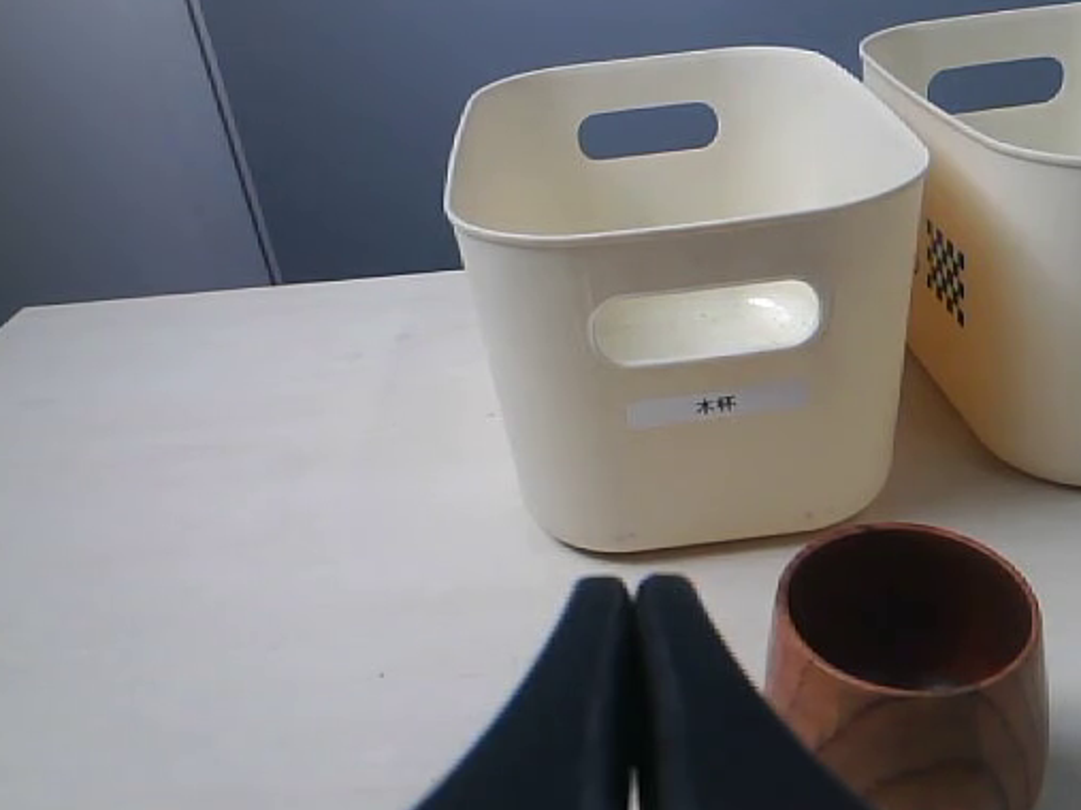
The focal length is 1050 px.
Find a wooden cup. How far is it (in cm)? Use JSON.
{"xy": [913, 670], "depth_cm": 34.6}
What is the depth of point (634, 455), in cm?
41.4
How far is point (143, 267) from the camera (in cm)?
104.4
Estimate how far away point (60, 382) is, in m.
0.639
